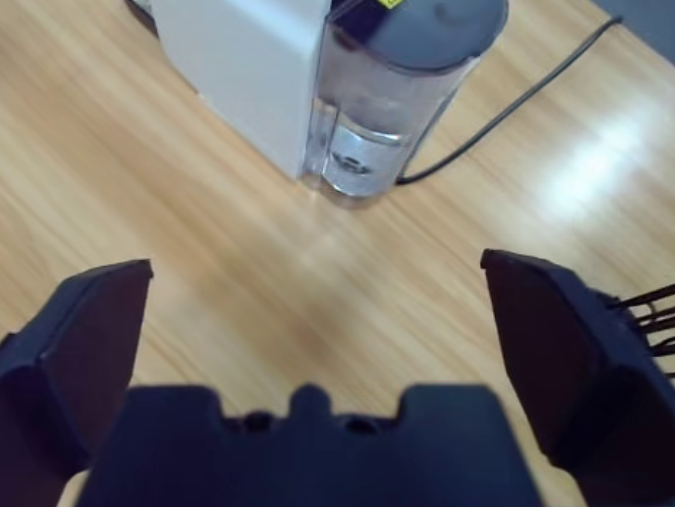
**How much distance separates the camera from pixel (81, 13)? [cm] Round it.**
approximately 41 centimeters

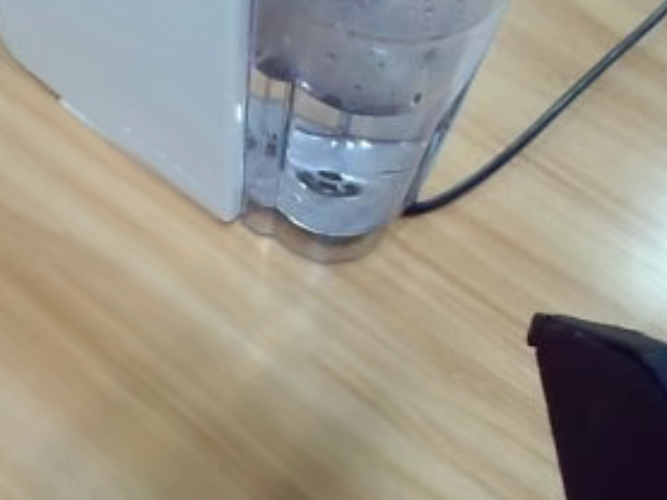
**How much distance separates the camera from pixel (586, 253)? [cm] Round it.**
approximately 40 centimeters

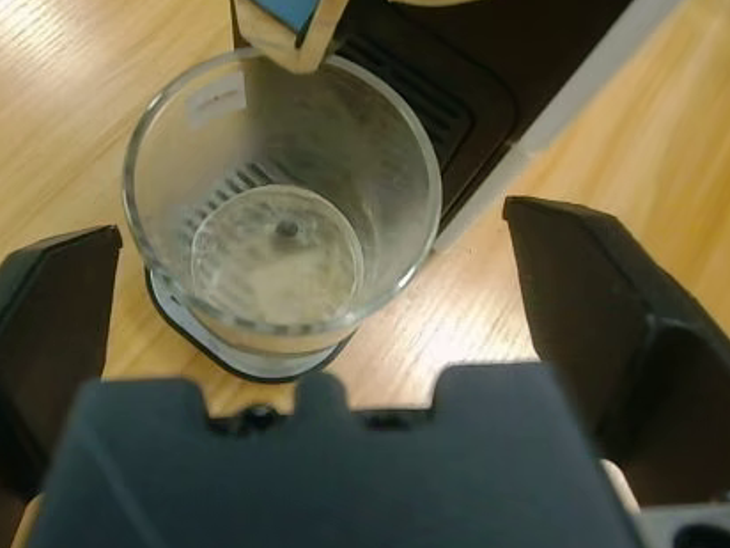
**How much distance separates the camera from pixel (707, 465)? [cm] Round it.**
approximately 8 centimeters

